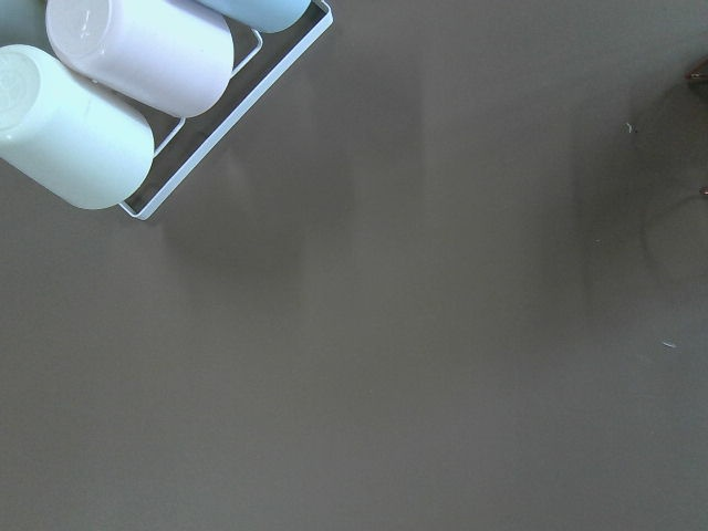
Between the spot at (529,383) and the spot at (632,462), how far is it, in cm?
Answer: Roughly 9.1cm
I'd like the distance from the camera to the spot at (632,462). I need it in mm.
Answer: Roughly 372mm
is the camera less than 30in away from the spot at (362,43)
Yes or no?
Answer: Yes
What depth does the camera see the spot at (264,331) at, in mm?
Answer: Roughly 407mm
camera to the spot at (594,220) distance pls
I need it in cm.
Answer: Roughly 38.9cm
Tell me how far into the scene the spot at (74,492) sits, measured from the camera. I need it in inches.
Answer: Roughly 16.2in
